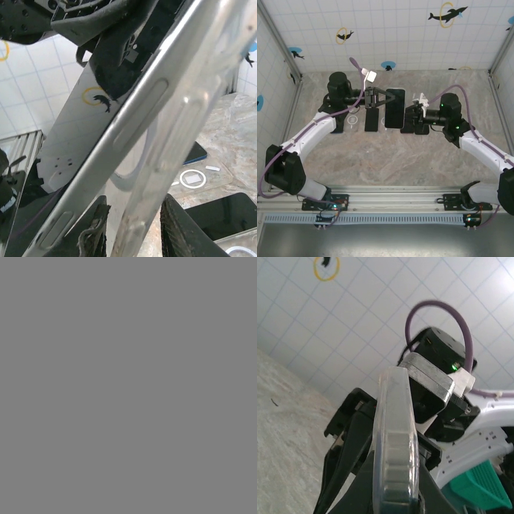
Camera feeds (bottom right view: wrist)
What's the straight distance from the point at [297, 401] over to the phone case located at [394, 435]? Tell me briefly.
Estimated: 0.594 m.
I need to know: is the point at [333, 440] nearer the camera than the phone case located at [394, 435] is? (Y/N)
N
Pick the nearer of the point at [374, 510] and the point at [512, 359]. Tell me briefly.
Should be the point at [374, 510].
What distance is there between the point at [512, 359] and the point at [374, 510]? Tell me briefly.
About 0.790 m.
